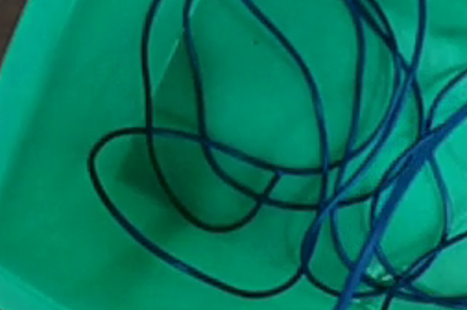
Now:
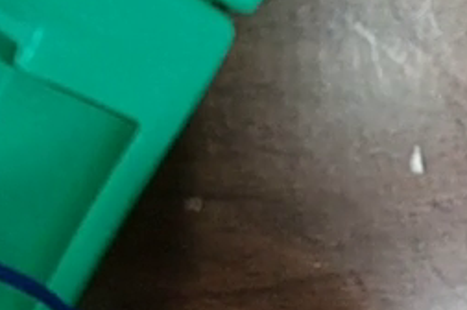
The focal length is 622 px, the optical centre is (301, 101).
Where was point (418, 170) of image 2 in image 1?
out of view
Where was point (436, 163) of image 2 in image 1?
out of view
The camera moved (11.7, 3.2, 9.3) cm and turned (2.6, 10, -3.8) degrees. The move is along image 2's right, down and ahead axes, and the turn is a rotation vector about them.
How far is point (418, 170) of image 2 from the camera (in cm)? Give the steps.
Same point in image 1: out of view, so can't triangulate
Depth: about 10.5 cm
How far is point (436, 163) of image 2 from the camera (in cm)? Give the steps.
Same point in image 1: out of view, so can't triangulate
Depth: about 10.6 cm
